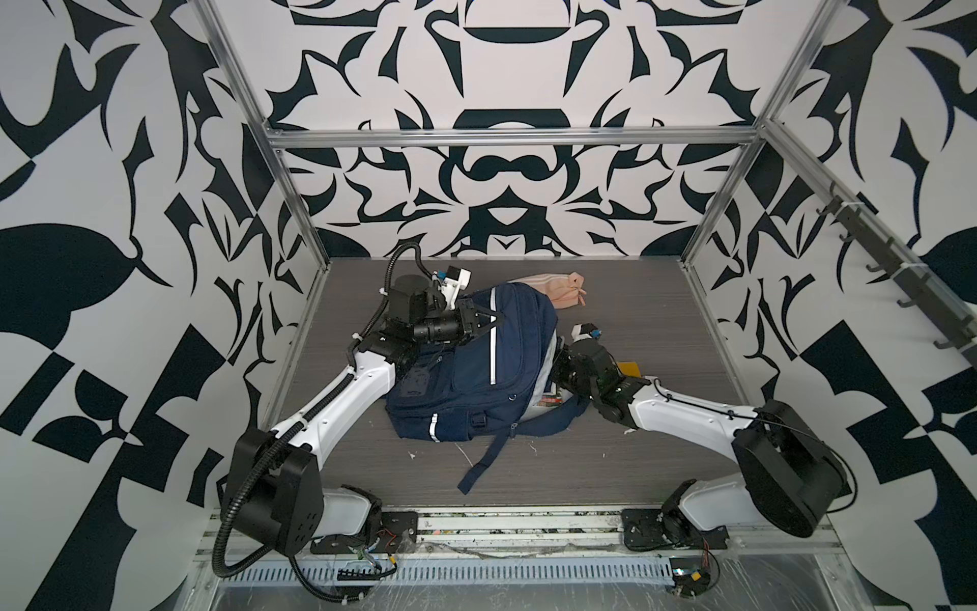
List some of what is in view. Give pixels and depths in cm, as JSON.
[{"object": "small green circuit board", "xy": [691, 575], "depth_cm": 71.7}, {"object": "white slotted cable duct", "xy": [592, 570], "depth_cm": 71.9}]
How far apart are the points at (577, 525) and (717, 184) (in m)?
0.964
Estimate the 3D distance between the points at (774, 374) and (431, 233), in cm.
98.9
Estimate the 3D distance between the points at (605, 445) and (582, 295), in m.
0.428
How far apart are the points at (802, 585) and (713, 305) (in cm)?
70.6
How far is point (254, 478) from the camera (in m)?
0.388
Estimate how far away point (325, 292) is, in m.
1.196
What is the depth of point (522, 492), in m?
0.807
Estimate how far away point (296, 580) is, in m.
0.699
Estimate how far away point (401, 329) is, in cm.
63.5
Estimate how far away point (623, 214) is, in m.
1.167
